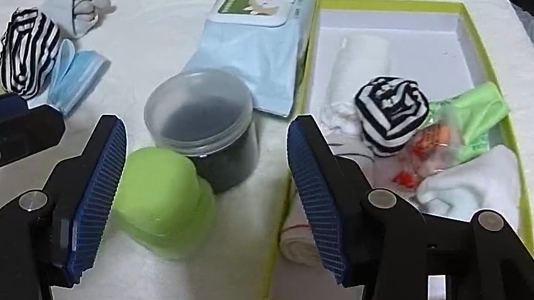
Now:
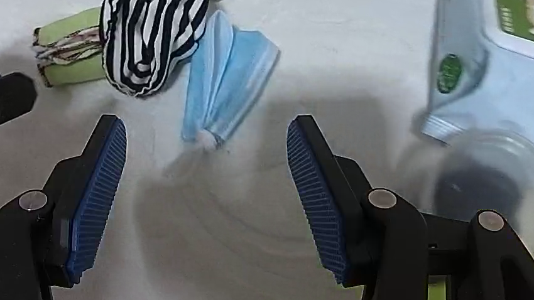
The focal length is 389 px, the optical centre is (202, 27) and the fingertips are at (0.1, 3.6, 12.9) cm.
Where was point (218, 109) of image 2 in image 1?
[58, 98]
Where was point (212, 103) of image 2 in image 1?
[56, 96]
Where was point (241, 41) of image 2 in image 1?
[80, 56]
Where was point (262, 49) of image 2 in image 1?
[92, 60]
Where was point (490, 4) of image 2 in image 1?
[223, 0]
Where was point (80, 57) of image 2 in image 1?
out of view
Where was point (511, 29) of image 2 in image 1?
[226, 10]
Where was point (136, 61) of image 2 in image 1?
[17, 75]
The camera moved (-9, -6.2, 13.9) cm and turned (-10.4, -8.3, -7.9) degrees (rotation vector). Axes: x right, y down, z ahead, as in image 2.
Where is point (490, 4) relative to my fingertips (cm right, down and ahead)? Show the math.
In image 1: (223, 0)
Lens distortion: too large to triangulate
Depth ≈ 17.3 cm
Right of the camera ≈ 16.2 cm
Down from the camera ≈ -1.3 cm
From the fingertips = (right, down, depth) - fingertips = (16.2, -1.3, 17.3) - (0.1, 3.6, 12.9) = (16.1, -4.9, 4.4) cm
Between the fingers? no
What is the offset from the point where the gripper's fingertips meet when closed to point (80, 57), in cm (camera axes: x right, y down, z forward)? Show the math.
In image 1: out of view, so can't triangulate
Depth ≈ 25.3 cm
Right of the camera ≈ -8.3 cm
Down from the camera ≈ 2.0 cm
From the fingertips = (right, down, depth) - fingertips = (-8.3, 2.0, 25.3) - (0.1, 3.6, 12.9) = (-8.4, -1.6, 12.4) cm
Between the fingers? no
